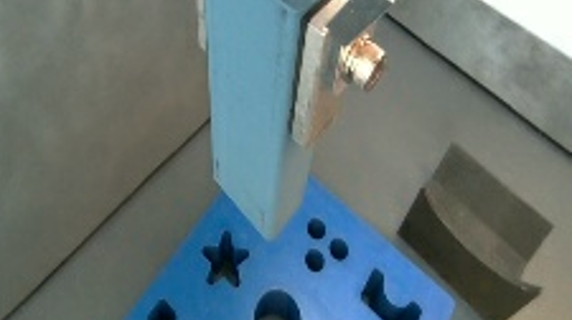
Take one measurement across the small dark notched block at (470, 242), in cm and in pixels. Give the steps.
Physical size ≈ 11.2 cm
Edge pixels: (440, 273), (517, 196)
Size in the image = √((517 − 440)² + (273 − 196)²) = 109 px
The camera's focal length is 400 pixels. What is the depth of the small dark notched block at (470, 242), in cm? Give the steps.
Distance from the camera = focal length × physical size / size in the image = 400 × 11.2 / 109 = 41.1 cm
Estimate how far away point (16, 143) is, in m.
0.387
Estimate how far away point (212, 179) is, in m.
0.487
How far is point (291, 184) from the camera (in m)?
0.179
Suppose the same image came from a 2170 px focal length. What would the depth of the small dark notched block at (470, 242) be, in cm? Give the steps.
Distance from the camera = focal length × physical size / size in the image = 2170 × 11.2 / 109 = 223.0 cm
